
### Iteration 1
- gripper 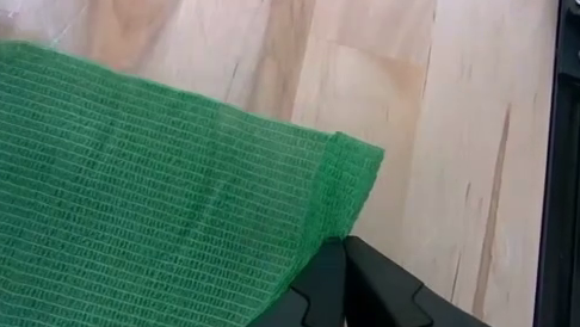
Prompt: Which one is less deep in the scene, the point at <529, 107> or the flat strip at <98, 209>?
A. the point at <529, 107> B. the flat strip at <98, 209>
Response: B


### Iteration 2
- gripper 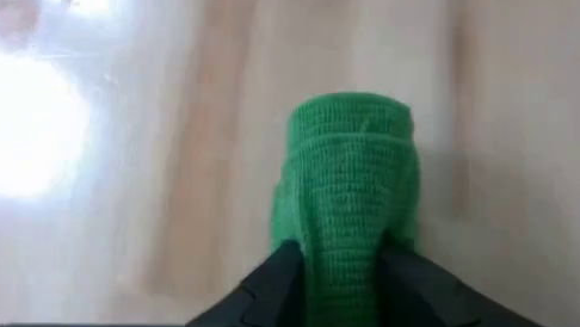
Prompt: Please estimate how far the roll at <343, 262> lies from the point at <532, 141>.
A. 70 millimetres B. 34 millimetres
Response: A

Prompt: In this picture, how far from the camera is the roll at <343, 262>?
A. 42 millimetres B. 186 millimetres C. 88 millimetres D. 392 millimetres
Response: C

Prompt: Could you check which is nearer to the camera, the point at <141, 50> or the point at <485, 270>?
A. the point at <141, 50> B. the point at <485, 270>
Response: B

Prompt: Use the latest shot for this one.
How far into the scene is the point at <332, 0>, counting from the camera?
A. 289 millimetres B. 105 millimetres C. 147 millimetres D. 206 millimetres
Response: C

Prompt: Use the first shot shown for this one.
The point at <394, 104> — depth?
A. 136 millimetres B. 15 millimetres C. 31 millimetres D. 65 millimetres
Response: A


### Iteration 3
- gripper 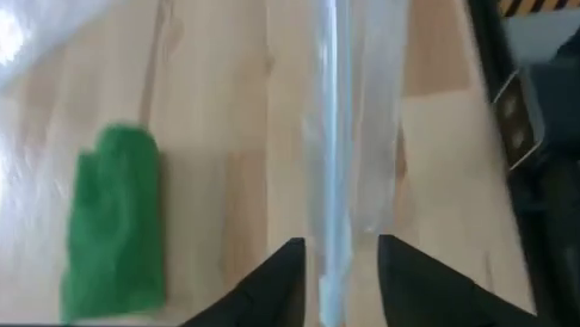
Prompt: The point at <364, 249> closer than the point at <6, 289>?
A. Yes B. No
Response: A

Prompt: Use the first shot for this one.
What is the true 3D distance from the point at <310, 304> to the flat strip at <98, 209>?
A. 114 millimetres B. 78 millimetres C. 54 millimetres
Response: B

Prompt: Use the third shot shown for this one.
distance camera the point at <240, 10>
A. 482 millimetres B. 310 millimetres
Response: B

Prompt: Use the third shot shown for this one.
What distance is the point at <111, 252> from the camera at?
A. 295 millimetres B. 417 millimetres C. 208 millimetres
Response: C

